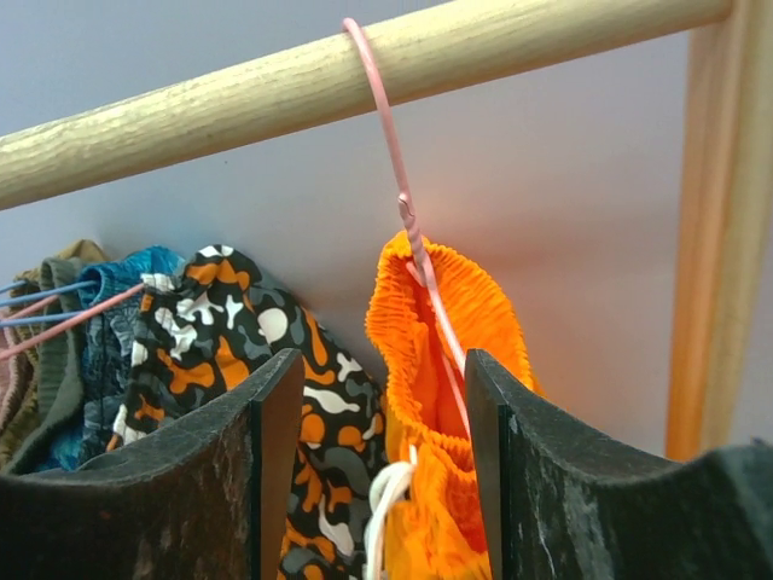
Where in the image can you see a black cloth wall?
not in frame
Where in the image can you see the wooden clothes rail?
x=192, y=119
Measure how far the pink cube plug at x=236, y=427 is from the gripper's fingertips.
not in view
